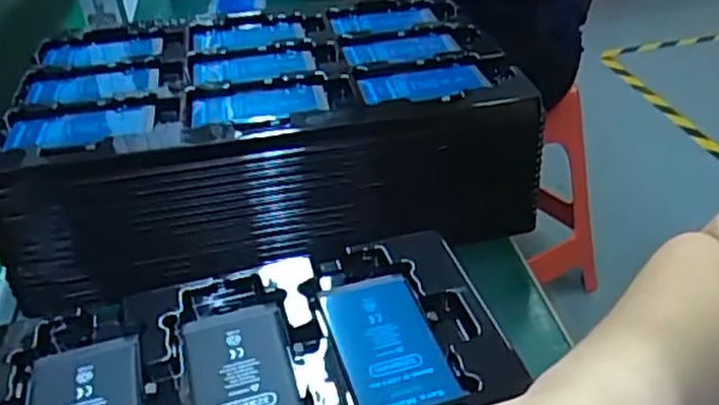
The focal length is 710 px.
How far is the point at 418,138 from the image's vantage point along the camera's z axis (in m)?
0.431

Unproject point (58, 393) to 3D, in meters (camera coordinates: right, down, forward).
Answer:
(-0.124, 0.079, 0.305)

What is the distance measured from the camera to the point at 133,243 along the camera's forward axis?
441 mm

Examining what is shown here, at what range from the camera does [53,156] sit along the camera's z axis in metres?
0.412

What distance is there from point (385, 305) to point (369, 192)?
13.0 centimetres

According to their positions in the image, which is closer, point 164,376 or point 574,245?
point 164,376

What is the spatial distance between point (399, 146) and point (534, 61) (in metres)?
0.718

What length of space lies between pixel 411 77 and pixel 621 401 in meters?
0.321

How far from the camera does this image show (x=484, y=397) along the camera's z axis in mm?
281

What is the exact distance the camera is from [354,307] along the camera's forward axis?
1.095 feet

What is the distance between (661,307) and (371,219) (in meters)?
0.217

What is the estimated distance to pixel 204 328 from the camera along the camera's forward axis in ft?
1.089

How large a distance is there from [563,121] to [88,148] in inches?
35.92

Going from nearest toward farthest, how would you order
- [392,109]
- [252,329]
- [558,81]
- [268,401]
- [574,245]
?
[268,401] → [252,329] → [392,109] → [558,81] → [574,245]

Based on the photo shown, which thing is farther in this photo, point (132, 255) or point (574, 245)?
point (574, 245)

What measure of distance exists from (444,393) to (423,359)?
21mm

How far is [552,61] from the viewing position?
43.27 inches

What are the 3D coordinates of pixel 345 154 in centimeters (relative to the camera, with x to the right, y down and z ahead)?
(-0.8, -2.9, 43.2)

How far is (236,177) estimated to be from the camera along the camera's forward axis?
0.430 meters

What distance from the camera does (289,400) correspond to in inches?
11.55

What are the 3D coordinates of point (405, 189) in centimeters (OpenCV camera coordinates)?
(2.9, -0.8, 45.2)

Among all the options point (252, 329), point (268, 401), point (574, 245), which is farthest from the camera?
point (574, 245)

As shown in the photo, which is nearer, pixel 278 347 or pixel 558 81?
pixel 278 347
